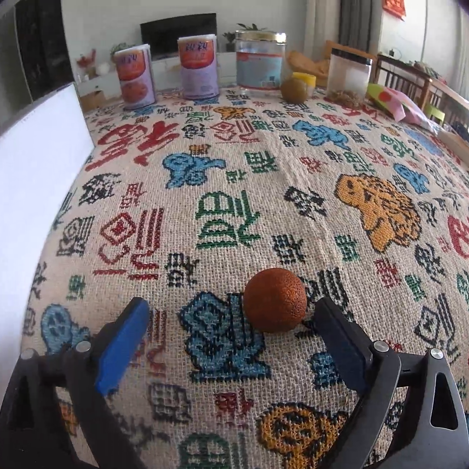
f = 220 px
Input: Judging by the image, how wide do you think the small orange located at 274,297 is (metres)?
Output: around 0.030 m
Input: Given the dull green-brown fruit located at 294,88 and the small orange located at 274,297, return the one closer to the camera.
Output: the small orange
